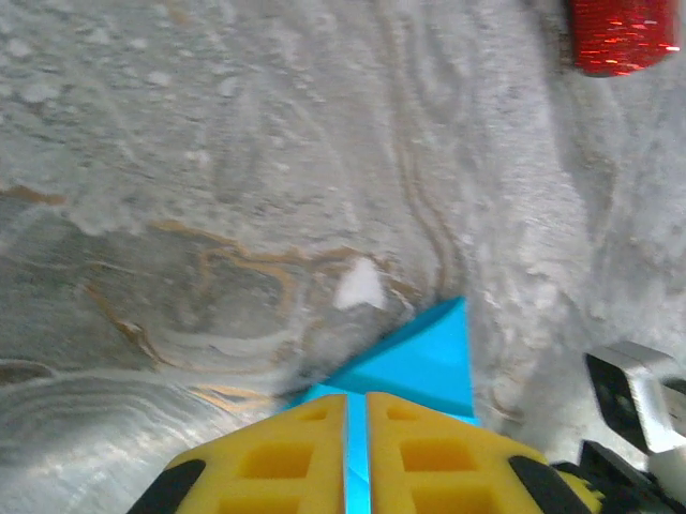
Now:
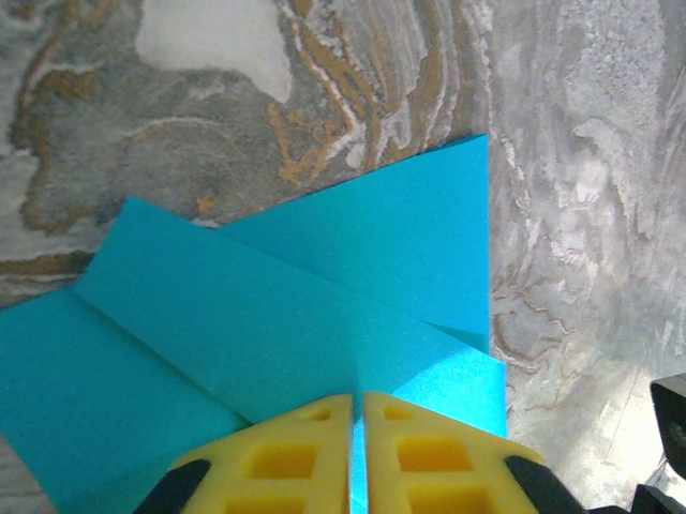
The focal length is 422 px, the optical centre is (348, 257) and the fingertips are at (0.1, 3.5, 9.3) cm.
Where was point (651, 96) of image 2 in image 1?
[582, 235]
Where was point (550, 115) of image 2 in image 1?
[511, 269]
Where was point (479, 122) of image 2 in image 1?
[469, 288]
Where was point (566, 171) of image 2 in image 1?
[526, 296]
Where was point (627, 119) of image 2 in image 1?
[566, 253]
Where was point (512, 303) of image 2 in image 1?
[500, 379]
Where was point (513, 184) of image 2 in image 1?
[492, 311]
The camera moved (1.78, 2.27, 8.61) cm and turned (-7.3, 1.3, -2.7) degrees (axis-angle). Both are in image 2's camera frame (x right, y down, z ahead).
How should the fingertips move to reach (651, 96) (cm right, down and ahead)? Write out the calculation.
Match in image 1: (582, 235)
Lens distortion: small
With the camera's turn undone = (582, 235) rotated by (7.3, -1.3, 2.7) degrees = (575, 192)
Shift in y = 192 - 96 = 96 px
Pixels from centre = 192 - 257 = -65 px
Depth = (focal length × move down - pixels from centre × move ahead) / shift = (422 × 2.27 - (-65) × 8.61) / 96 = (957.94 - (-559.65)) / 96 = 1517.59 / 96 = 15.8 cm
Right of the camera ≈ 11.5 cm
Down from the camera ≈ -6.1 cm
Offset = (right, down, depth) - fingertips = (11.5, -6.1, 15.8) - (0.1, 3.5, 9.3) = (11.4, -9.6, 6.5) cm
If I closed now, would that point be between the fingertips? no
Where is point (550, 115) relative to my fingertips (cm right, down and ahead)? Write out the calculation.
Match in image 1: (511, 269)
Lens distortion: small
With the camera's turn undone = (511, 269) rotated by (7.3, -1.3, 2.7) degrees = (501, 223)
Shift in y = 223 - 115 = 108 px
Pixels from centre = 223 - 257 = -34 px
Depth = (focal length × move down - pixels from centre × move ahead) / shift = (422 × 2.27 - (-34) × 8.61) / 108 = (957.94 - (-292.74)) / 108 = 1250.68 / 108 = 11.6 cm
Right of the camera = (x - centre x) × depth / focal length = (550 - 348) × 11.6 / 422 = 5.6 cm
Down from the camera = (y - centre y) × depth / focal length = (115 - 257) × 11.6 / 422 = -3.9 cm
Offset = (right, down, depth) - fingertips = (5.6, -3.9, 11.6) - (0.1, 3.5, 9.3) = (5.5, -7.4, 2.3) cm
If I closed now, would that point be between the fingertips? no
